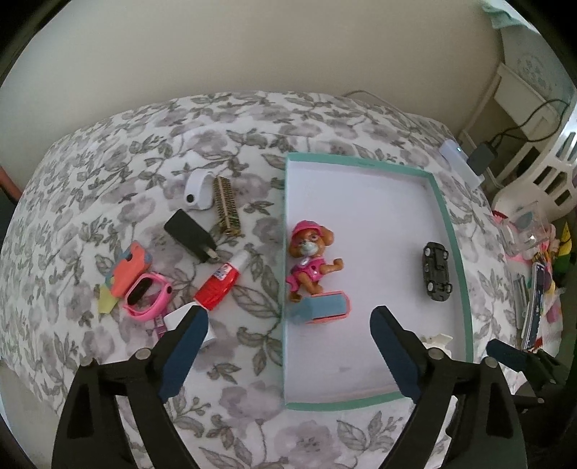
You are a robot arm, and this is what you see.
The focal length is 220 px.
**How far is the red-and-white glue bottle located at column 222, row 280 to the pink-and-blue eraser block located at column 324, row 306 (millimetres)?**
around 109 millimetres

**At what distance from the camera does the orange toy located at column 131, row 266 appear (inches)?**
around 8.3 inches

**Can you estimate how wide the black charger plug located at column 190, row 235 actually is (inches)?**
around 1.1 inches

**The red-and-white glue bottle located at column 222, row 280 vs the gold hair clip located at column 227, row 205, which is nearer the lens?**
the red-and-white glue bottle

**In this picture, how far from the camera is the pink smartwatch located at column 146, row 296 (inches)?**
around 8.6 inches

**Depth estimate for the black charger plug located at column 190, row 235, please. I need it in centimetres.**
around 21.4 centimetres

